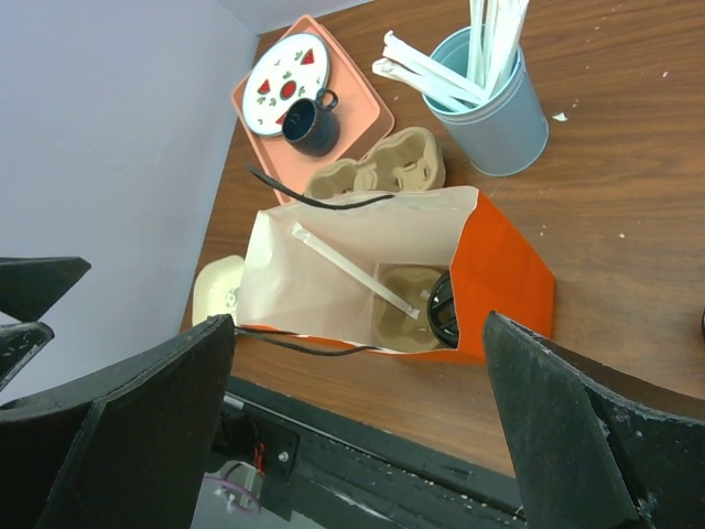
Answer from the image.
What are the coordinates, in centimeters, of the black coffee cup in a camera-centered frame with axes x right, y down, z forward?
(-7.5, -22.1, 66.4)
